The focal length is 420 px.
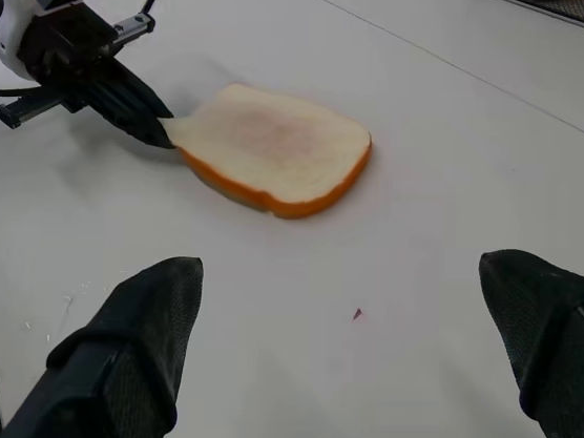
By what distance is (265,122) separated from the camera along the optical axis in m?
0.307

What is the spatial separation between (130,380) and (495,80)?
0.371m

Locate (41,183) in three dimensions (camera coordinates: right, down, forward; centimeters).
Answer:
(-17.4, -2.5, 28.9)

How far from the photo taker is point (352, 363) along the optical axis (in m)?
0.189

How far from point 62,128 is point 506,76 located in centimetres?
36.6

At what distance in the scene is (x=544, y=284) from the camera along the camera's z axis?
0.075 m

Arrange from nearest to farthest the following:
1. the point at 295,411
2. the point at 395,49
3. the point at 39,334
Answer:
the point at 295,411 < the point at 39,334 < the point at 395,49

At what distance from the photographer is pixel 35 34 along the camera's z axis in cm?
26.1

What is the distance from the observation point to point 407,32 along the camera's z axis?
0.408m

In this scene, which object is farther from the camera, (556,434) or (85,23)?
(85,23)

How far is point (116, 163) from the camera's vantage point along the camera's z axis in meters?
0.296

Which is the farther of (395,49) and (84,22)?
(395,49)

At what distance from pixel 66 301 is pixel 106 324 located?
0.627 ft

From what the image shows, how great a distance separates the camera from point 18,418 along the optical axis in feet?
0.178

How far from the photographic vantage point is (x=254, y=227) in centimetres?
24.8

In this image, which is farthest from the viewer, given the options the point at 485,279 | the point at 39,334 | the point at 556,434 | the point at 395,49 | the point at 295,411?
the point at 395,49

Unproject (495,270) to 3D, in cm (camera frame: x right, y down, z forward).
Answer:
(4.7, 1.2, 9.4)

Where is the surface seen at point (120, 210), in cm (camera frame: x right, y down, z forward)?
(-10.9, -0.5, 26.6)

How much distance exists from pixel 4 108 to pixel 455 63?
0.349 metres

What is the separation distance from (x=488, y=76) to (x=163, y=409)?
36.9 centimetres

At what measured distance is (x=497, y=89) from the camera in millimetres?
336

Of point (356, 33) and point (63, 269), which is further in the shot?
point (356, 33)

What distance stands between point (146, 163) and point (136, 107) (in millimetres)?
38
